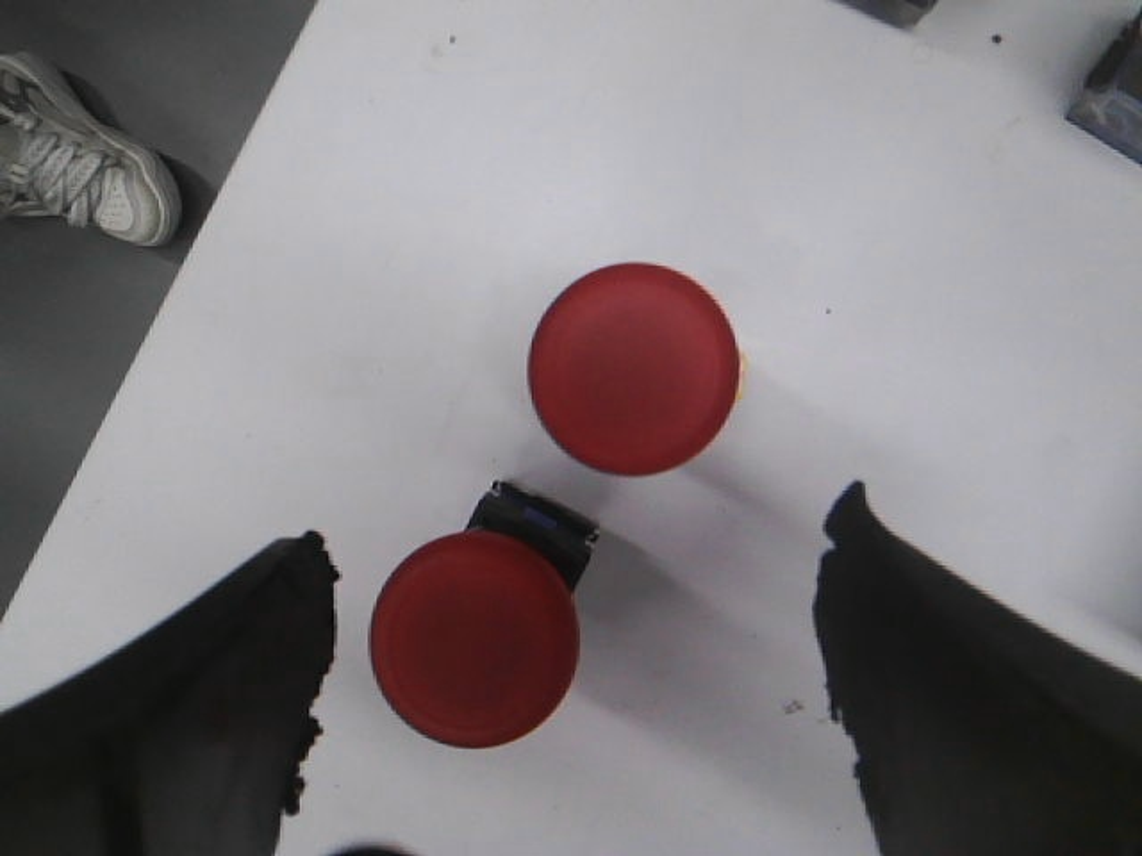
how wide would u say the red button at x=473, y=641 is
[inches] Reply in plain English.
The width of the red button at x=473, y=641 is 1.5 in.
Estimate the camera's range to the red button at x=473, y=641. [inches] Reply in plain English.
In this image, the depth of the red button at x=473, y=641 is roughly 6.2 in.
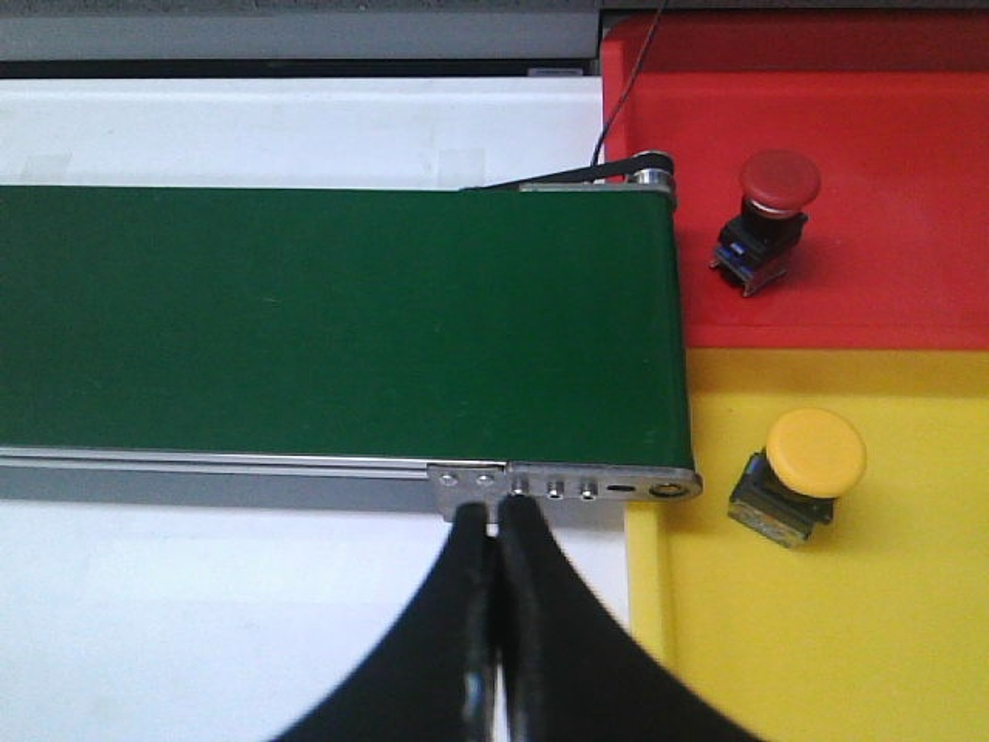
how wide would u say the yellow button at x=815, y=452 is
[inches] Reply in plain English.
The width of the yellow button at x=815, y=452 is 1.4 in.
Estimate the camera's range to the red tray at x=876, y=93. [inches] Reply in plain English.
In this image, the depth of the red tray at x=876, y=93 is roughly 19.9 in.
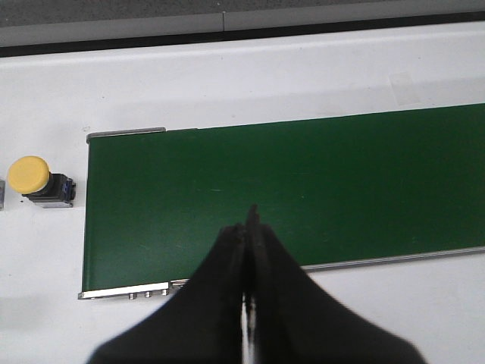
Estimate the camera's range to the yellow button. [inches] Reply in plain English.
In this image, the depth of the yellow button is roughly 13.9 in.
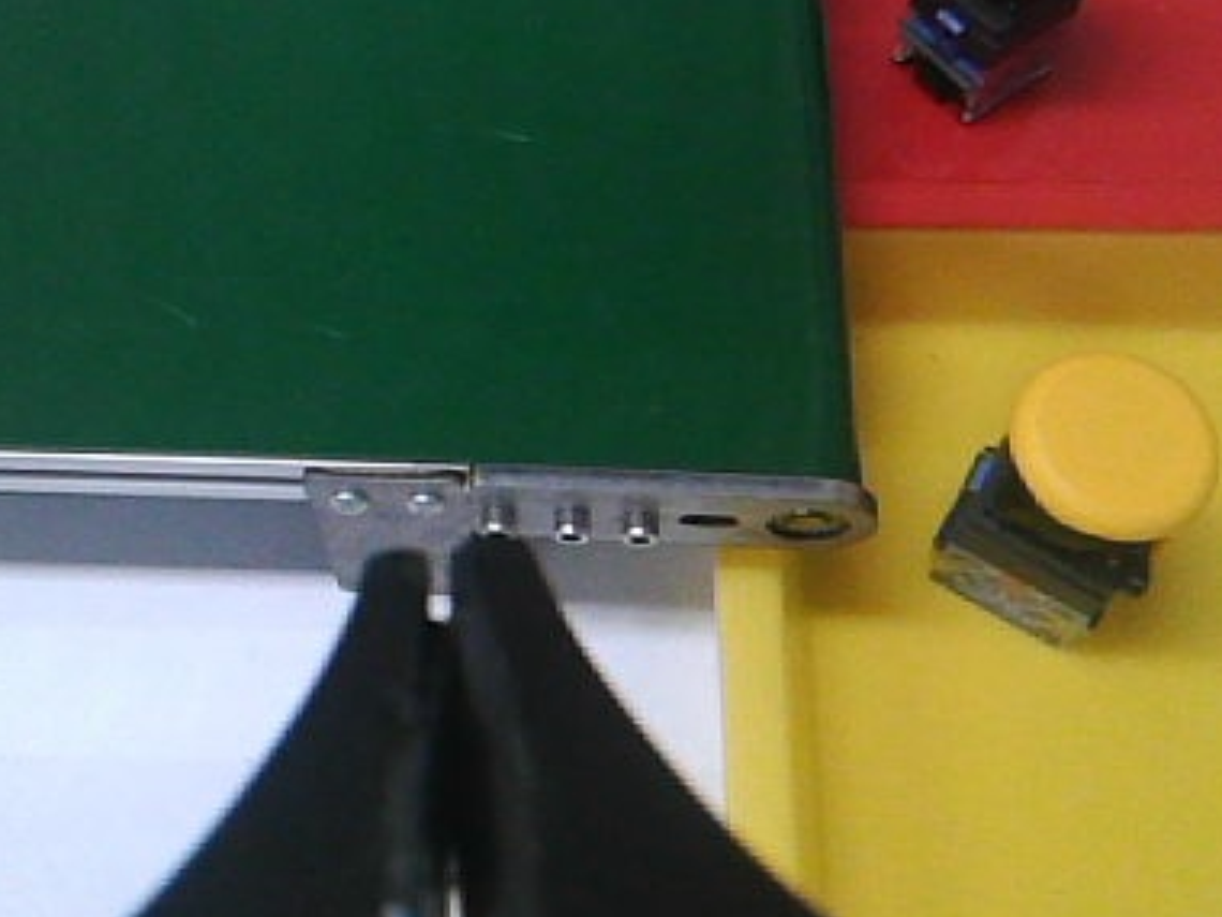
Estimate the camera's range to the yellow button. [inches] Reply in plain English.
In this image, the depth of the yellow button is roughly 11.9 in.
